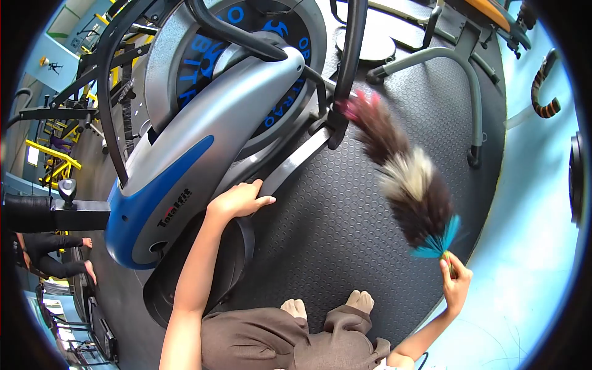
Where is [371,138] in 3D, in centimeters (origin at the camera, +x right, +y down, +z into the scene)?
(12.8, -6.9, 29.4)

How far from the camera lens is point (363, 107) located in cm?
30.1

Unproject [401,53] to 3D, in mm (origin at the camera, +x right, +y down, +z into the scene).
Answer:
(456, -538, 584)

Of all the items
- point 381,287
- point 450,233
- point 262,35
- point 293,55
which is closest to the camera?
point 450,233

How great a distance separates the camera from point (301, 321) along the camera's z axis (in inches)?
17.09

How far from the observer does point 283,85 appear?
1.095 feet

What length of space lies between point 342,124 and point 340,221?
0.267 meters

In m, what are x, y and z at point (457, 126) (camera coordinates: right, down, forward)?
(0.592, -0.193, 0.480)

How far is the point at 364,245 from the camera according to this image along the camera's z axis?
489mm

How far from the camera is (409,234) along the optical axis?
0.269m

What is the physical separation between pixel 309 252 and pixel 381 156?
353 mm

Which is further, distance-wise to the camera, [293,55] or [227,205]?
[293,55]

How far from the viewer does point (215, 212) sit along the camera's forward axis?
25.9 cm

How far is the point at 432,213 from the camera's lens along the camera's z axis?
23.9 centimetres

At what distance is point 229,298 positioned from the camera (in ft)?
1.795

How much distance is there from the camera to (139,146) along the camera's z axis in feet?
0.856

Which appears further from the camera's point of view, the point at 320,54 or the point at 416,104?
the point at 416,104

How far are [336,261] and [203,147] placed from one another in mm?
447

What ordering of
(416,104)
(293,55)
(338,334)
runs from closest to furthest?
1. (338,334)
2. (293,55)
3. (416,104)

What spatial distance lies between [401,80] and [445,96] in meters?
0.199

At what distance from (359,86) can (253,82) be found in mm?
468

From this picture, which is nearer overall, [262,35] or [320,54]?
[262,35]

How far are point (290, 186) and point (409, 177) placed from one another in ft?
1.193
